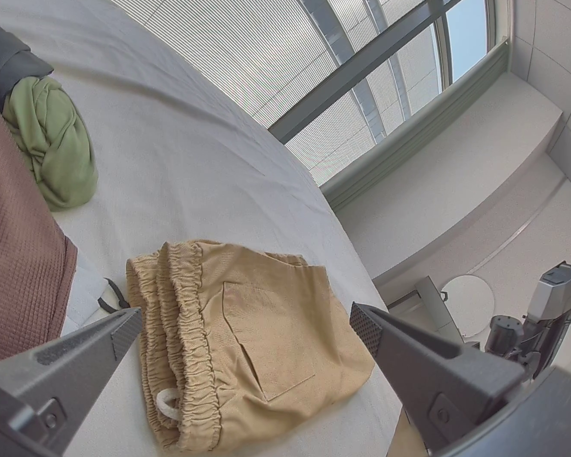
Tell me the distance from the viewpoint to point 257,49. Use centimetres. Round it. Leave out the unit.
96
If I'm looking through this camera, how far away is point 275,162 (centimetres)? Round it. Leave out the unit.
87
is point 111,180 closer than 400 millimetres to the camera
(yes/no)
Yes
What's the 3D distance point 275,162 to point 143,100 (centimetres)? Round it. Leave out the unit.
61
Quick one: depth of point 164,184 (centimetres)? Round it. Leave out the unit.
25
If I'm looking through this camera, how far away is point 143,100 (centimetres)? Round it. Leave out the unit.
30
